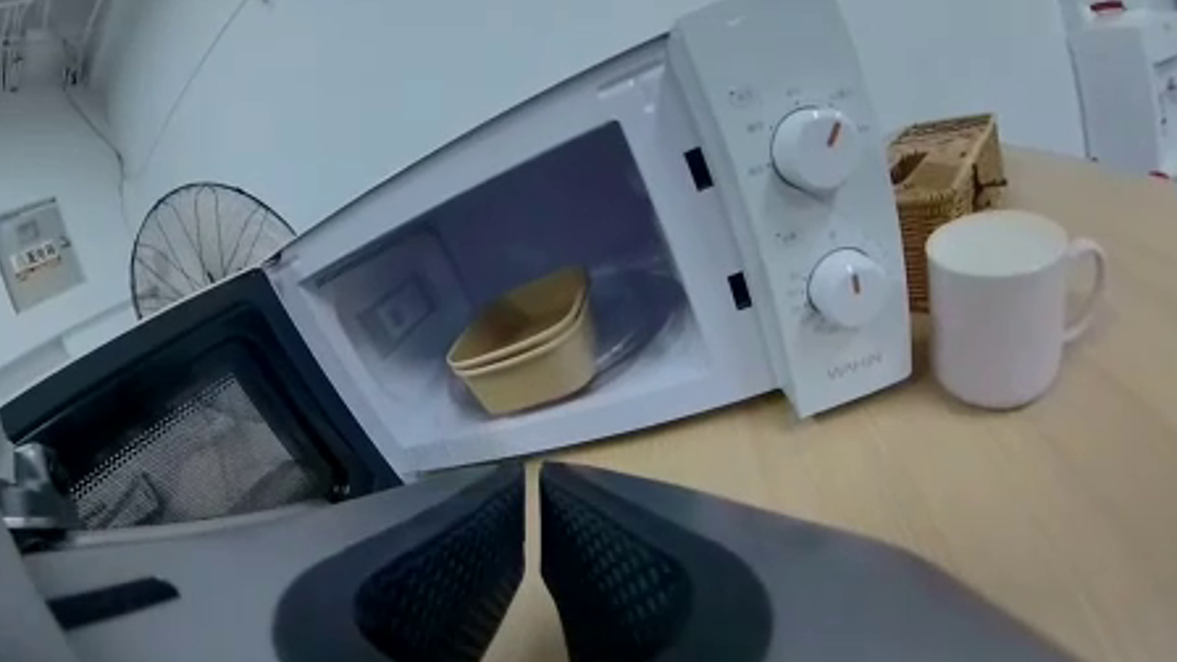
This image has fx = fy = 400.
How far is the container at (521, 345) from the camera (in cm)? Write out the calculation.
True size ≈ 11.7 cm
Edges: (455, 377), (591, 322)
Size in pixels = √((591 - 455)² + (377 - 322)²) = 147 px
Distance from the camera = focal length × true size / size in pixels = 400 × 11.7 / 147 = 31.8 cm
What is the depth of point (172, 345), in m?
0.222
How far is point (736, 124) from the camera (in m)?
0.180
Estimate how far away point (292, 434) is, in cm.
29.0
